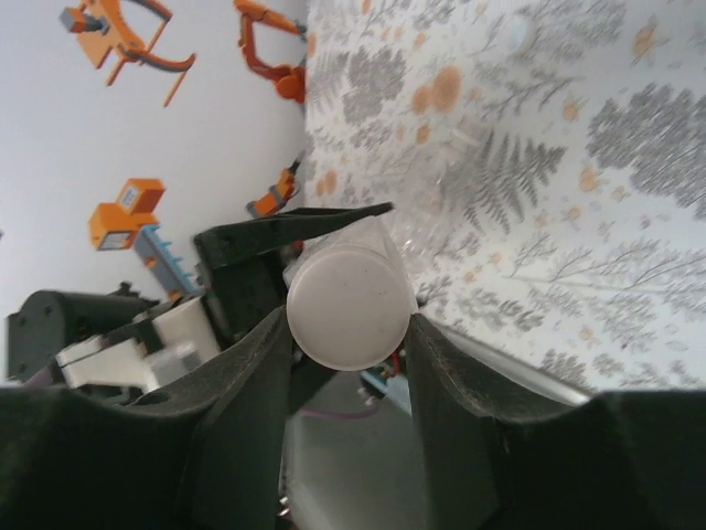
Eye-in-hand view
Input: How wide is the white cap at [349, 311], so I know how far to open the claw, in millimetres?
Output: approx. 40 mm
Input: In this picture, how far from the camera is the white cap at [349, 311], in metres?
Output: approx. 0.137 m
